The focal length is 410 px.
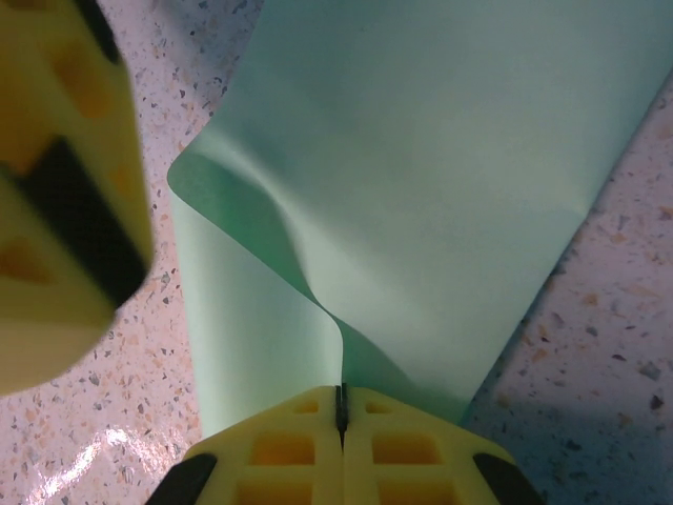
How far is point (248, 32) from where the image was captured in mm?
113

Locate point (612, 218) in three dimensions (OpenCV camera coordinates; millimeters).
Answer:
(53, -7, 79)

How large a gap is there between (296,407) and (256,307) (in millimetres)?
33

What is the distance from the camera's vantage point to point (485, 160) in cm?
8.8

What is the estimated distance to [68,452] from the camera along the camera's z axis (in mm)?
129

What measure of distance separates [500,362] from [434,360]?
13 mm

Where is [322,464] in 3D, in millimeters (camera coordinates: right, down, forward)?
(-2, 31, 60)

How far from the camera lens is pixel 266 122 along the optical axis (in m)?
0.11

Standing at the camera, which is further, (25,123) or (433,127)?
(433,127)

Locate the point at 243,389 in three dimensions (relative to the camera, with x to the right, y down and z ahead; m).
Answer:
(-0.024, 0.034, 0.106)

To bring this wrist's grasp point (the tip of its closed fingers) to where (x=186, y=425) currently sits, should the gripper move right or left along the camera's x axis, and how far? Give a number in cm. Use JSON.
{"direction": "left", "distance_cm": 4.3}

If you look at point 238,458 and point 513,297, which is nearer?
point 238,458

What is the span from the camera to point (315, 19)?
10.6cm

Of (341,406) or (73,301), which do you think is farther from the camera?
(341,406)

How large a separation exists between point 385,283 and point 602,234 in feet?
0.14

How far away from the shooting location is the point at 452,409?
0.09 m

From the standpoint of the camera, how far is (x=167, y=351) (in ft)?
0.38

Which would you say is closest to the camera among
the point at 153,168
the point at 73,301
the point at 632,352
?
the point at 73,301

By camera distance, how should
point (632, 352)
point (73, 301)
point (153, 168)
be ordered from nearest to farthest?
1. point (73, 301)
2. point (632, 352)
3. point (153, 168)

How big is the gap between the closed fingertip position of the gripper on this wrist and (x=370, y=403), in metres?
0.01

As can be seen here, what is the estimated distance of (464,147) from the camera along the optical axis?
90 mm

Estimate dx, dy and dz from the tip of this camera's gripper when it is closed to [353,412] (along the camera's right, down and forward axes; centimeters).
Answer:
(0.2, -0.6, -1.6)

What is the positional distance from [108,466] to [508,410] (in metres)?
0.12

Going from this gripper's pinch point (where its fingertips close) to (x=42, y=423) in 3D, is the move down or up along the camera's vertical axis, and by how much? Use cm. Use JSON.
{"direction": "down", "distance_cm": 2.0}

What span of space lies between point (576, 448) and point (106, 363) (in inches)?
4.97

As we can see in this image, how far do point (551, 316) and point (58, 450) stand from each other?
0.15 metres

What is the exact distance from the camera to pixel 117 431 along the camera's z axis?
0.400 feet
